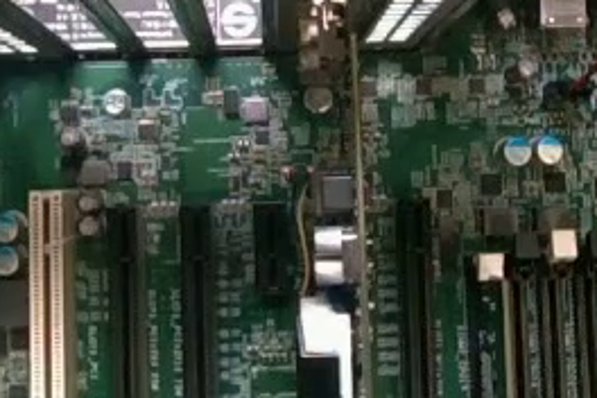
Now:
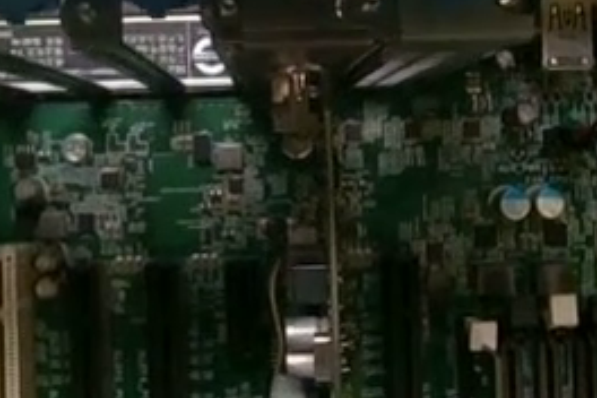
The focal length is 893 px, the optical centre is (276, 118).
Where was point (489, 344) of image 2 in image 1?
[496, 274]
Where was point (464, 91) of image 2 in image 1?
[470, 51]
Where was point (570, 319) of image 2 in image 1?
[570, 252]
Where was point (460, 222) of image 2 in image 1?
[467, 171]
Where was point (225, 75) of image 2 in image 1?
[252, 36]
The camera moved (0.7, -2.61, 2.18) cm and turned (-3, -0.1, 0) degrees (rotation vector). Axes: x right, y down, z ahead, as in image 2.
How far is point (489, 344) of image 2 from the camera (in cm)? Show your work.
Same point in image 1: (496, 274)
Lens distortion: small
Without the rotation = (496, 274) rotated by (3, 0.1, 0) degrees = (496, 226)
Disparity in y = 226 - 344 = -118 px
Pixels from centre = 226 - 118 = 108 px
Depth = (focal length * move down - pixels from centre * move ahead) / disparity = (893 * (-2.61) - 108 * 2.18) / (-118) = (-2330.73 - 235.44) / (-118) = -2566.17 / (-118) = 21.7 cm
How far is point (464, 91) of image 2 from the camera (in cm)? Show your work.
Same point in image 1: (470, 51)
Lens distortion: small
Without the rotation = (470, 51) rotated by (3, 0.1, 0) degrees = (473, 4)
Disparity in y = 4 - 91 = -87 px
Pixels from centre = 4 - 118 = -114 px
Depth = (focal length * move down - pixels from centre * move ahead) / disparity = (893 * (-2.61) - (-114) * 2.18) / (-87) = (-2330.73 - (-248.52)) / (-87) = -2082.21 / (-87) = 23.9 cm
